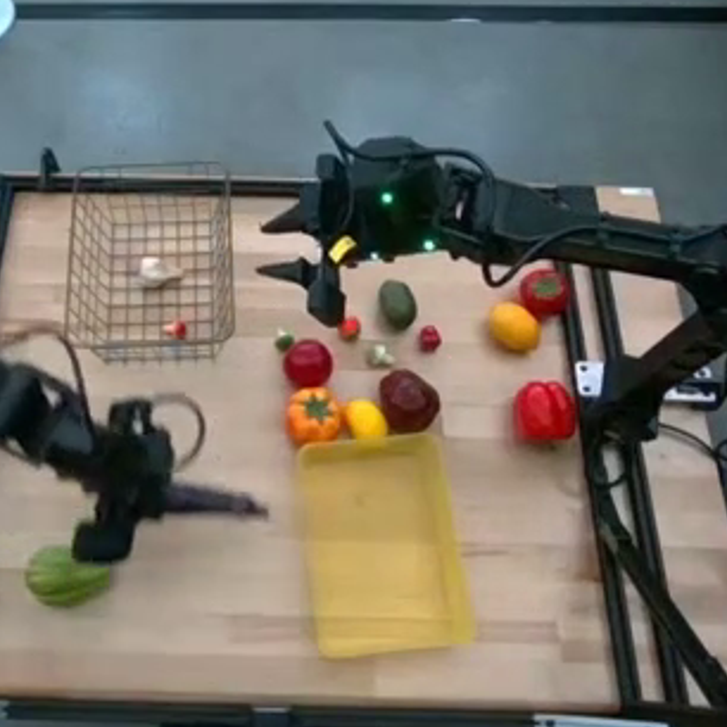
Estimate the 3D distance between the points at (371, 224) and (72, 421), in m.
0.35
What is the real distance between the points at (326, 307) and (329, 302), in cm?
0.6
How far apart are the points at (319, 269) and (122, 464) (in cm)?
27.6
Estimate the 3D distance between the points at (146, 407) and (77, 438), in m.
0.17
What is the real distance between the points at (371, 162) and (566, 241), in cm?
18.7
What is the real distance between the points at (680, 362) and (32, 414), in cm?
66.8
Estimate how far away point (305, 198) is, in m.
0.73
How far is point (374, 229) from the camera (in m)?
0.74
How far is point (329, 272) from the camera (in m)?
0.78
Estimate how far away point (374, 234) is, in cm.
74.1
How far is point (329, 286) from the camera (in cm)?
75.0
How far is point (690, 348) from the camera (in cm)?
77.1
